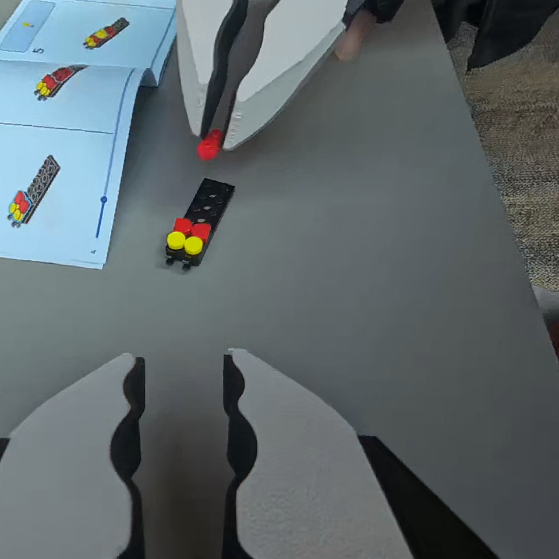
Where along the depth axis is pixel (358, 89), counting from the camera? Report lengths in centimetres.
30cm
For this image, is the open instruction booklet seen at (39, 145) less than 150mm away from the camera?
no
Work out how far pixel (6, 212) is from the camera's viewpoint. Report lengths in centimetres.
21cm
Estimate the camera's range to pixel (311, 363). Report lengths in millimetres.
195mm
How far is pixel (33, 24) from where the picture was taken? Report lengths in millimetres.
304mm
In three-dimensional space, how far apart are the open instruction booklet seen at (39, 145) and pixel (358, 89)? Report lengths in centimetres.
17cm
